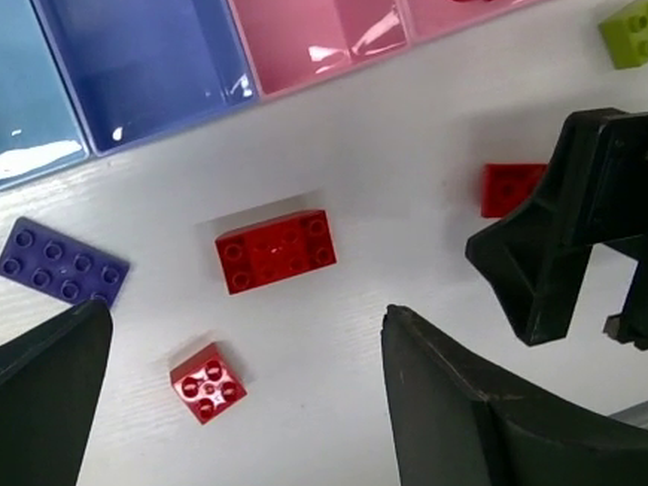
- Would the purple-blue brick make it through a 6 cm-wide passage? Write 1 for yes and 0 for no.
- 1
- Please tell me how long the purple-blue brick is. Give it in centimetres. Reply in plain English.
- Best guess, 6 cm.
